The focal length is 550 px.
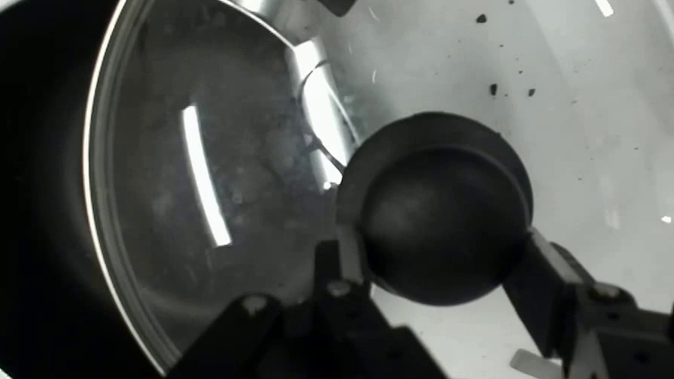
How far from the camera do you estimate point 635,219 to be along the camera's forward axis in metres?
0.355

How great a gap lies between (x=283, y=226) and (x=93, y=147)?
0.265ft

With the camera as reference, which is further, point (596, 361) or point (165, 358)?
point (165, 358)

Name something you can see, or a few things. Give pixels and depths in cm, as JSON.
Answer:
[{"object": "pot", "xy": [1, 189], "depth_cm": 34.8}, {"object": "lid", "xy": [639, 153], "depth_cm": 34.6}]

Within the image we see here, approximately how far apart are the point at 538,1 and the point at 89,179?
0.269m

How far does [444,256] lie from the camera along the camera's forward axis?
0.153 meters

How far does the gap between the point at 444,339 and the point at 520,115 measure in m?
0.165

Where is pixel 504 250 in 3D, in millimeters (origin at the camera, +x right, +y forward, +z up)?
(46, 153, -17)

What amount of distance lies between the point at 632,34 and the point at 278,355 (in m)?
0.312

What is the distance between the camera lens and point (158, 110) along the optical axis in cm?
21.6

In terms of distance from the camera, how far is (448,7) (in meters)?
0.340

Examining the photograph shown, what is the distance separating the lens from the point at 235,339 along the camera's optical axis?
0.352ft

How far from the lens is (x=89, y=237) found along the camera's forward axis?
39.6 cm

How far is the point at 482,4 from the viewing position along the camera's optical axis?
1.106 ft

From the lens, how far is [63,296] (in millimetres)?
378

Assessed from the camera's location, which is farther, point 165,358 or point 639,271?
point 639,271

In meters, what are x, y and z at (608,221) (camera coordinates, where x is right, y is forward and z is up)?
(0.175, 0.358, -0.021)

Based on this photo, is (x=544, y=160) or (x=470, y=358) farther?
(x=470, y=358)
